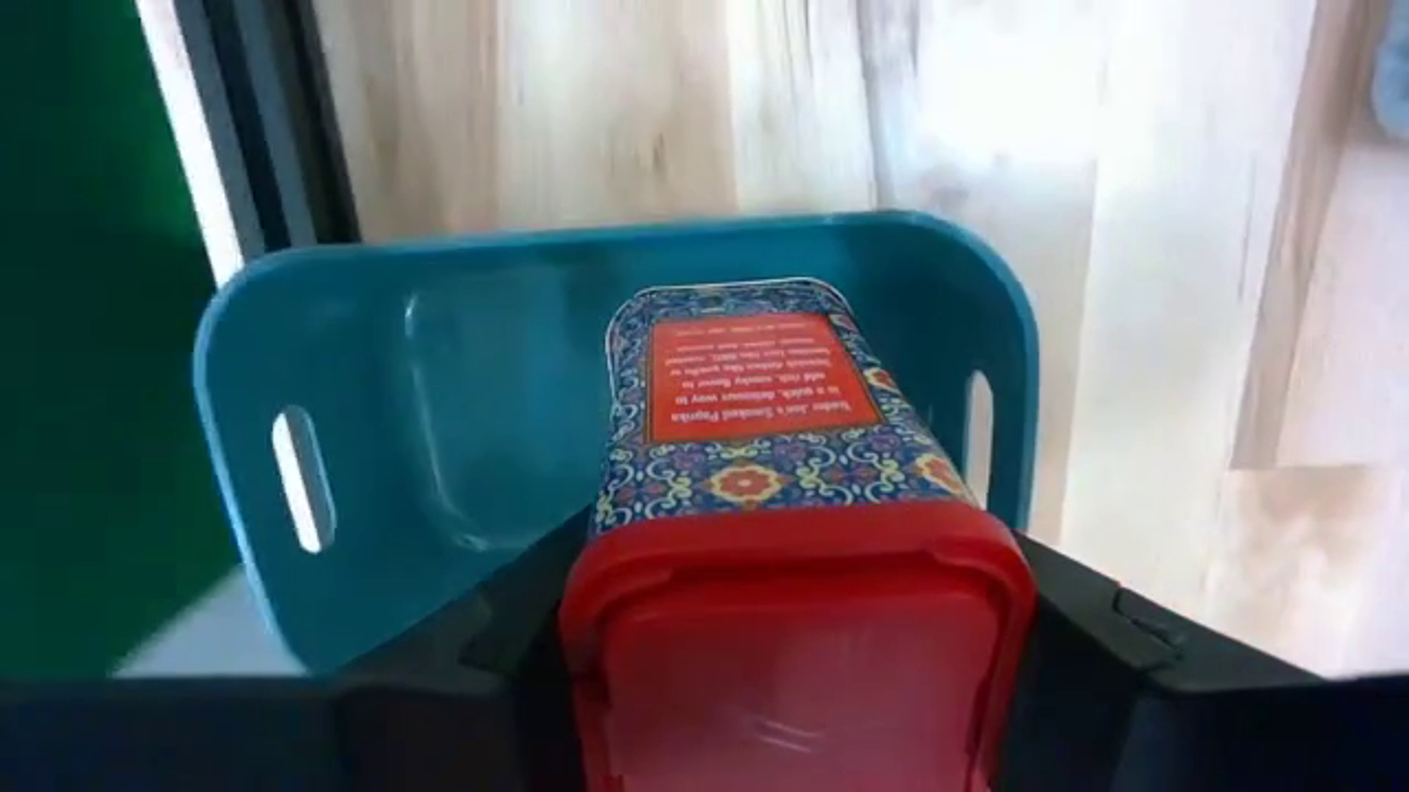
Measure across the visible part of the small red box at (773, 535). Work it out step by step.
Actual size ≈ 4.0 cm
Endpoints: (595, 535), (1009, 535)
Size in pixels = 1009 − 595 = 414 px
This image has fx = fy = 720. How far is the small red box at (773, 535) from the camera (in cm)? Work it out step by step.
Depth = focal length × actual size / size in pixels = 720 × 4.0 / 414 = 7.0 cm
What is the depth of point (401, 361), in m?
0.182
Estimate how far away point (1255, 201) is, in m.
0.172
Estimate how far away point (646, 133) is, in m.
0.173
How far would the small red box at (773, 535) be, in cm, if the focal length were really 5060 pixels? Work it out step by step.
Depth = focal length × actual size / size in pixels = 5060 × 4.0 / 414 = 48.9 cm
